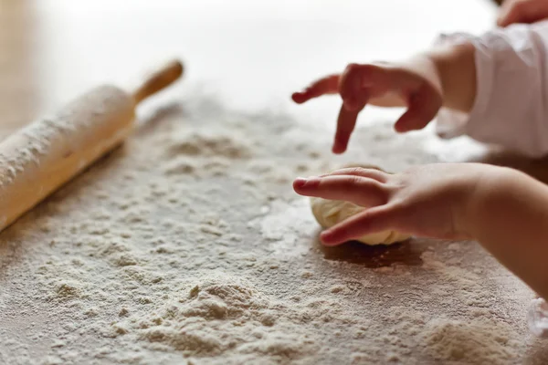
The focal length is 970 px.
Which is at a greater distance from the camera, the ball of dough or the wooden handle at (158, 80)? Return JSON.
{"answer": "wooden handle"}
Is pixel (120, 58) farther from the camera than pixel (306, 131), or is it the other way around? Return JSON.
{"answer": "pixel (120, 58)"}
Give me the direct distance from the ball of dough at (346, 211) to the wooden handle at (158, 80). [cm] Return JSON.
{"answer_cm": 27.7}
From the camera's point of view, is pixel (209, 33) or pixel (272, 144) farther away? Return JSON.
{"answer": "pixel (209, 33)"}
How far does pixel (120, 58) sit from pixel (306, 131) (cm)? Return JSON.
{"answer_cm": 25.1}
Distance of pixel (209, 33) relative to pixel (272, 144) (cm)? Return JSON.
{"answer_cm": 30.9}
